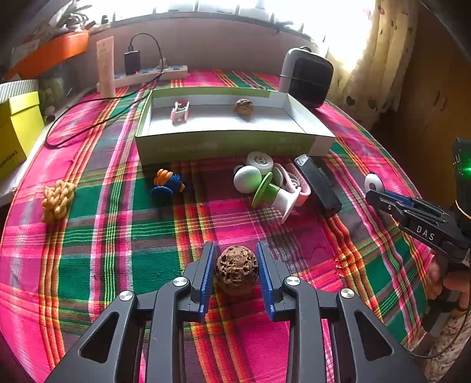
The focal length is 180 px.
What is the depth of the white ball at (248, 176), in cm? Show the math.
Physical span ≈ 2.6 cm
Opposite edges: (239, 191), (255, 167)
Span in the image = √((255 - 239)² + (191 - 167)²) = 29 px
Distance from the camera = focal length × physical span / span in the image = 180 × 2.6 / 29 = 16.1 cm
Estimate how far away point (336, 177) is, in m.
0.210
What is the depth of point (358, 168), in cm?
24.0
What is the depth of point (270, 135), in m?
0.182
